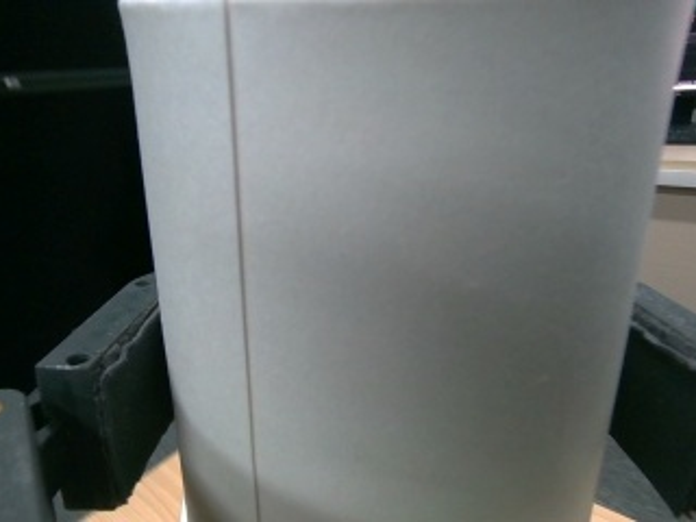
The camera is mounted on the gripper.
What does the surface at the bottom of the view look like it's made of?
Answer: Light brown wood
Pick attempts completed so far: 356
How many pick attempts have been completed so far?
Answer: So far, 356 pick attempts have been completed.
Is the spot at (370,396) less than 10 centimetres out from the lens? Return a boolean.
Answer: True
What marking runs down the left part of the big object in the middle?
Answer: A thin, dark vertical seam line runs down it.
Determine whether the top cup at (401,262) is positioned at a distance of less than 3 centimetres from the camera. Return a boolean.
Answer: False
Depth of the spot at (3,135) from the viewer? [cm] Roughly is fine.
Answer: Maybe 102 centimetres.
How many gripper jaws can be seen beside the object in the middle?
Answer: There are two, one on each side.
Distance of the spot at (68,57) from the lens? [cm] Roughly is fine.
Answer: Looks like 107 centimetres.
